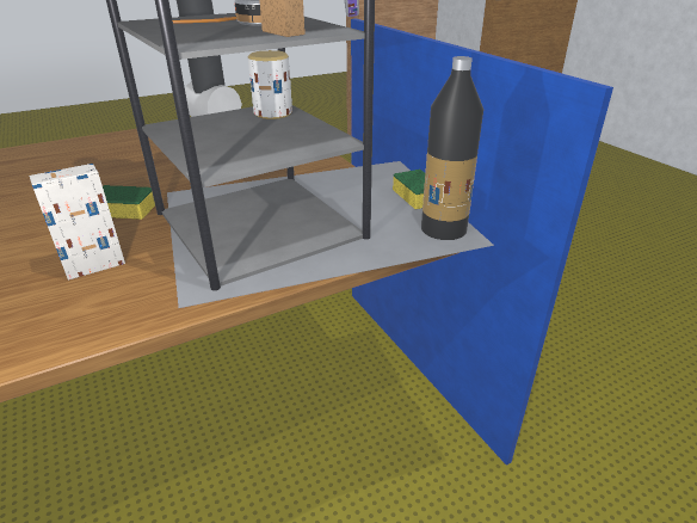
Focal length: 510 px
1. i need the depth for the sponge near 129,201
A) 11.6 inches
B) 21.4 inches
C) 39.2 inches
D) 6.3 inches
C
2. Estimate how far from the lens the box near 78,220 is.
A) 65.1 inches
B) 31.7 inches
B
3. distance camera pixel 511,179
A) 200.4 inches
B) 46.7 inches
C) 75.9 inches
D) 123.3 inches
B
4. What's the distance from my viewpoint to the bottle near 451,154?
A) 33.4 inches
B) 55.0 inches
A
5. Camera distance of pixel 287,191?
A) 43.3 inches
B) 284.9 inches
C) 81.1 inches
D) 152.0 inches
A
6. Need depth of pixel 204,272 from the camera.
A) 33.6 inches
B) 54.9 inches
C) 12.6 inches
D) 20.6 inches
A
